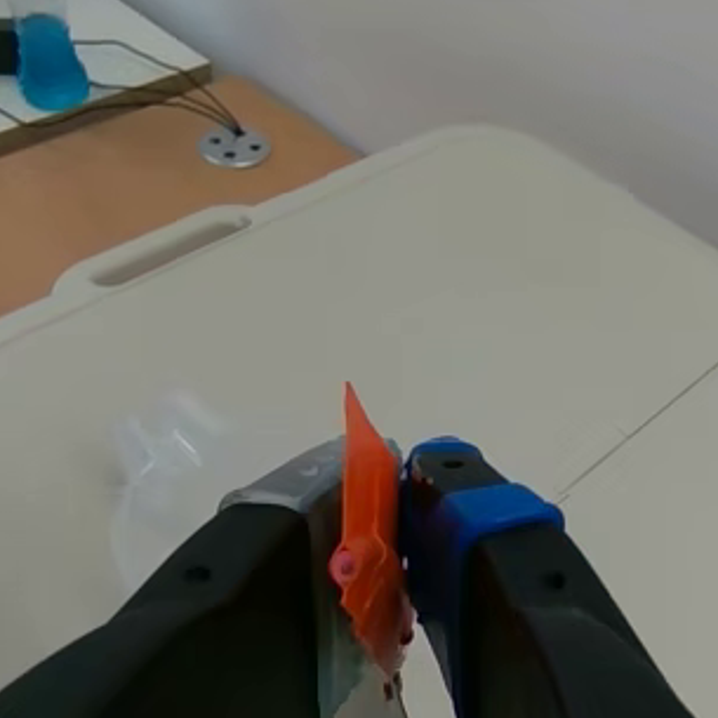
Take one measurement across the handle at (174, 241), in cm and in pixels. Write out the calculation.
Actual span ≈ 12.7 cm
Opposite edges: (53, 293), (246, 212)
Apparent span = sqrt((246 - 53)^2 + (293 - 212)^2) = 209 px
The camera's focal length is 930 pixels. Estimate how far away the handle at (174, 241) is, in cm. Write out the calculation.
Depth = focal length * actual span / apparent span = 930 * 12.7 / 209 = 56.5 cm
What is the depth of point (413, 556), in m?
0.119
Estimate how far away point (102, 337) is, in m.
0.475
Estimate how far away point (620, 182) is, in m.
0.783
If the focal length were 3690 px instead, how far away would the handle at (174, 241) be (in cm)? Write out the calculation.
Depth = focal length * actual span / apparent span = 3690 * 12.7 / 209 = 224.2 cm
